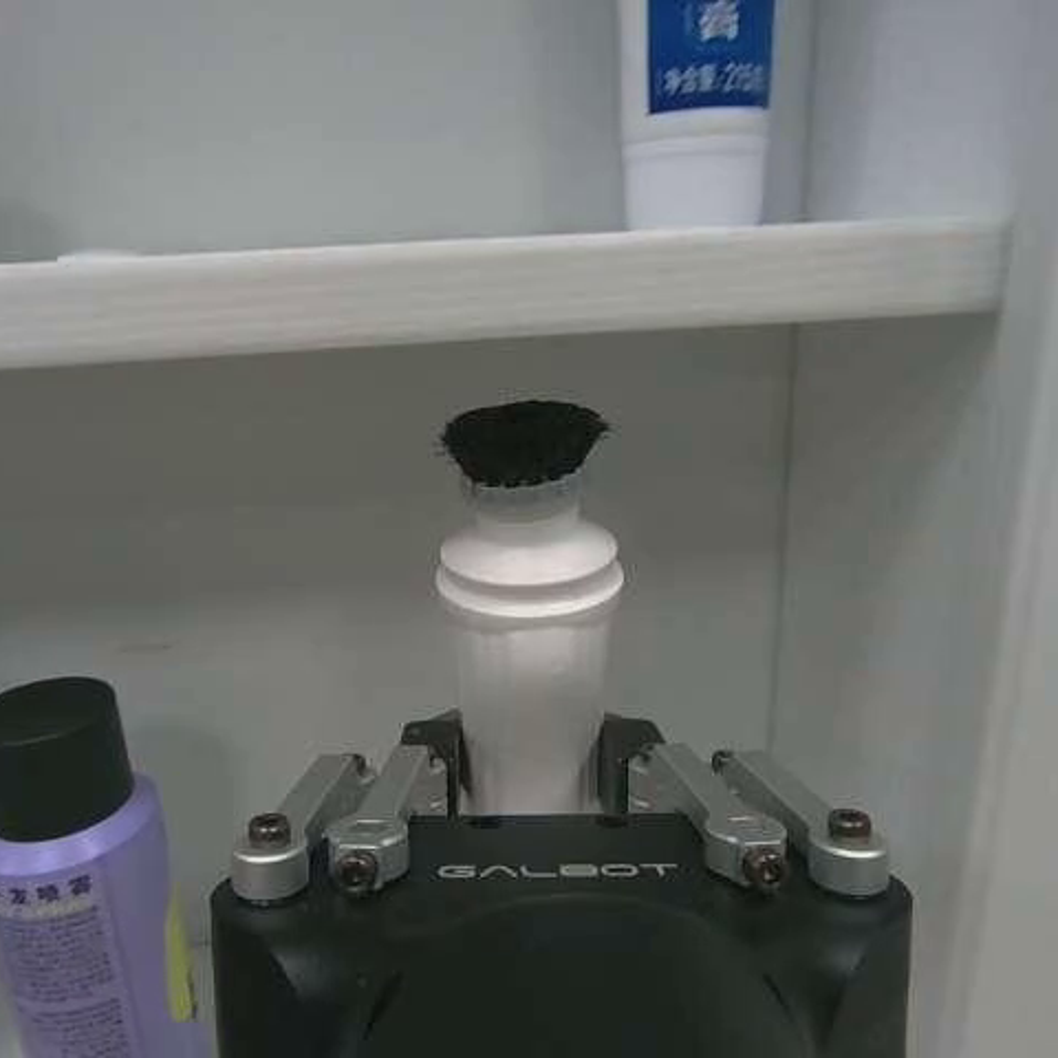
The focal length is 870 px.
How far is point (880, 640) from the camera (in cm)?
21.5
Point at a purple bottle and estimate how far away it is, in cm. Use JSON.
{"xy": [67, 854], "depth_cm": 20.3}
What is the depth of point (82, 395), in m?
0.238
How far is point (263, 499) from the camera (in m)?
0.253
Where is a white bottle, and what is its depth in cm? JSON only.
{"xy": [697, 56], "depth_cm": 18.6}
